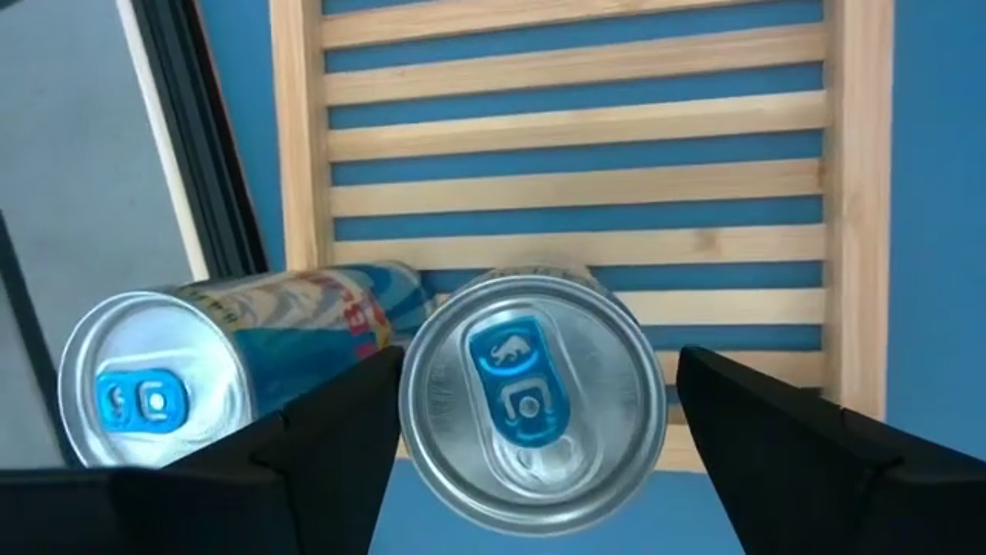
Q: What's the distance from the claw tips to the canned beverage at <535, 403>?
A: Around 0.5 in
